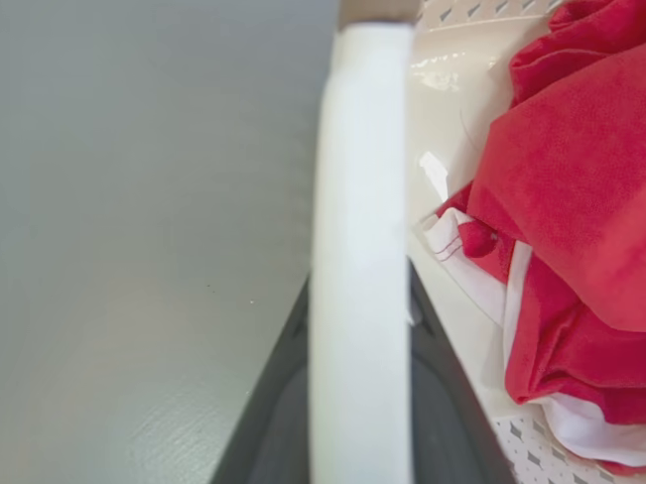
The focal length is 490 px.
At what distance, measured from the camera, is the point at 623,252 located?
14.7 cm

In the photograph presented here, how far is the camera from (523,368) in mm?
196

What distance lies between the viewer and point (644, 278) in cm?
15.0

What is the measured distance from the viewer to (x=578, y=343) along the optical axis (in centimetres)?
19.0
